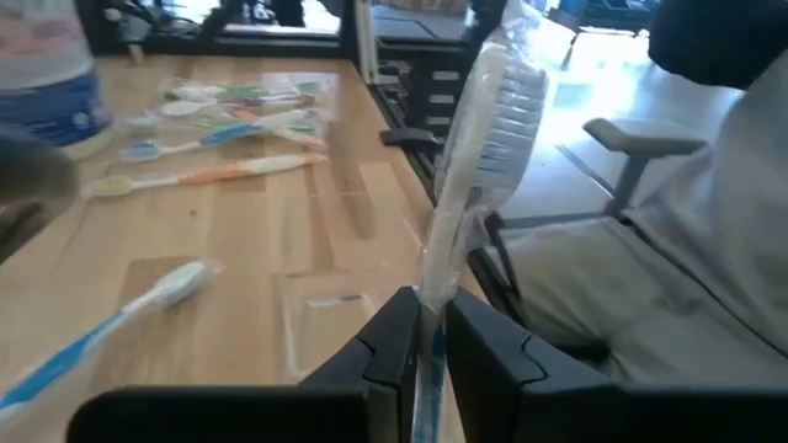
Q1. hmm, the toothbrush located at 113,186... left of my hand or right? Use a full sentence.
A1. With the gripper as reference, the toothbrush located at 113,186 sits to the left.

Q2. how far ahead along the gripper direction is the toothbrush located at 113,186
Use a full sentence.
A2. In the pointing direction, the distance still to close between the jaws and the toothbrush located at 113,186 is 21.5 cm.

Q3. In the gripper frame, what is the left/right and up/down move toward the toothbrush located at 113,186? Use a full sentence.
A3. To line the gripper up with the toothbrush located at 113,186 in its own frame, it should move 24.1 cm left and 2.4 cm down.

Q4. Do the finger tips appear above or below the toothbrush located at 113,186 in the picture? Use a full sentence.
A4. The finger tips appear below the toothbrush located at 113,186 in the picture.

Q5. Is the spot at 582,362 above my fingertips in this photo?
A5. No.

